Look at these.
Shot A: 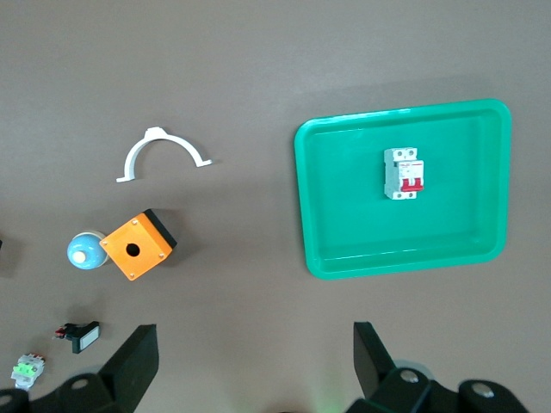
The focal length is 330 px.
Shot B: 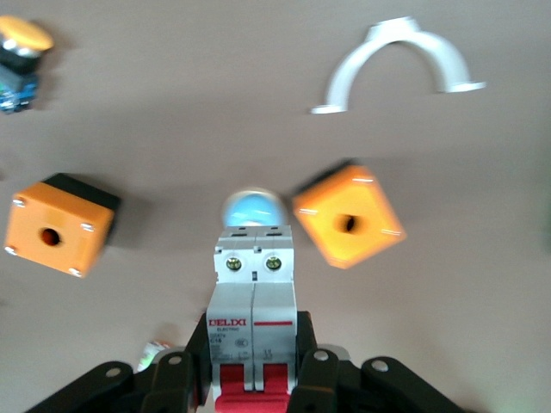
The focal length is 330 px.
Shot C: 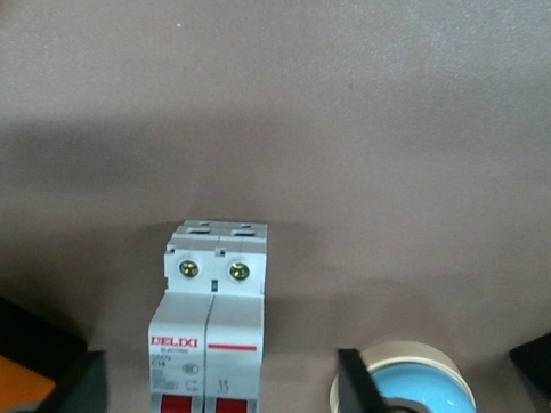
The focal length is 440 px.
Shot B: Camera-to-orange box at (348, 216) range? approximately 32.3 centimeters
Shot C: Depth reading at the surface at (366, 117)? approximately 18.0 centimeters
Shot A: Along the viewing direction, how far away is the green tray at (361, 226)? approximately 56.1 centimeters
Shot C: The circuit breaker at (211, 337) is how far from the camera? approximately 13.4 centimeters
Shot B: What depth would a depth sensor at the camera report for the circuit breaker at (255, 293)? approximately 13.9 centimeters
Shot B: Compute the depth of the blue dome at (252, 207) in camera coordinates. approximately 34.4 centimeters
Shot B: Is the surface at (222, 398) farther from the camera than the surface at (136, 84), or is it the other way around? the surface at (136, 84)
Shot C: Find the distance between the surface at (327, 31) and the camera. approximately 17.1 centimeters
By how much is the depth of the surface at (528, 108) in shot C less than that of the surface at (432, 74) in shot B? 14.4 centimeters
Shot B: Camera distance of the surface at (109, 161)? approximately 35.8 centimeters
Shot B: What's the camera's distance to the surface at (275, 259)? approximately 14.7 centimeters
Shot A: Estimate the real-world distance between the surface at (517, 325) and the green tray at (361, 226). approximately 35.5 centimeters
